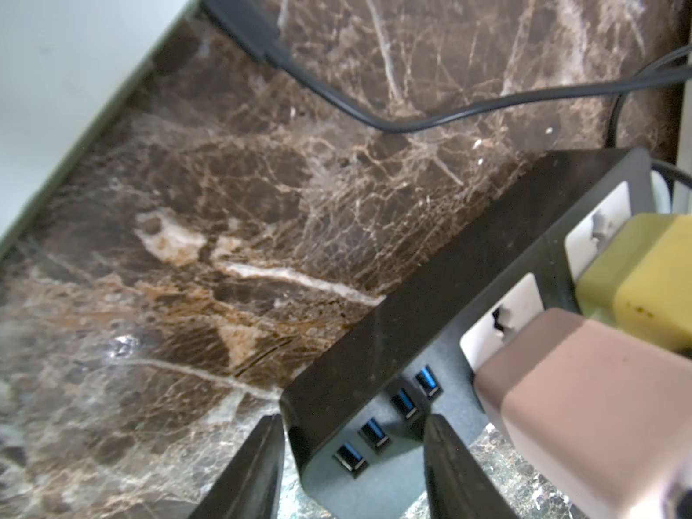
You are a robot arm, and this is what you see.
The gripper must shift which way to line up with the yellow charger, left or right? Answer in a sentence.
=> The lateral correction needed for the yellow charger is to the right.
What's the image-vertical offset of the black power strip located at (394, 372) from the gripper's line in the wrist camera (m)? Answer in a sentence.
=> In the wrist view, the vertical jog that puts the tool tip in line with the black power strip is 0.022m up.
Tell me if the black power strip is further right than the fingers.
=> yes
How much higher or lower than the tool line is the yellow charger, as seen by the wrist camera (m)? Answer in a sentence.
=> Viewed through the wrist-mounted camera, the yellow charger is displaced vertically from the gripper's boresight by 0.044m up.
